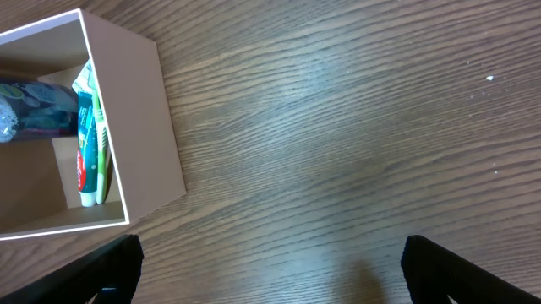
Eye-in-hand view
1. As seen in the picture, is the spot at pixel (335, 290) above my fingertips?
no
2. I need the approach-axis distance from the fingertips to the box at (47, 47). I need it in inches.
roughly 8.9 in
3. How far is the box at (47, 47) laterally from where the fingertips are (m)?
left 0.229 m
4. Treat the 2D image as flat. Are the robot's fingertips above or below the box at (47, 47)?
below
